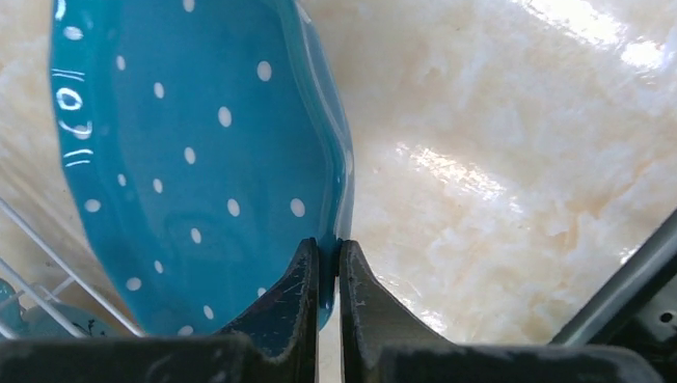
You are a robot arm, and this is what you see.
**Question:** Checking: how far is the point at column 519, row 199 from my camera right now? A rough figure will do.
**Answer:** 24 centimeters

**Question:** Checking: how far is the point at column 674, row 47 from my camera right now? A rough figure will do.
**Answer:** 20 centimeters

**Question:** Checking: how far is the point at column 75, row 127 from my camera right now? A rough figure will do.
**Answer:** 23 centimeters

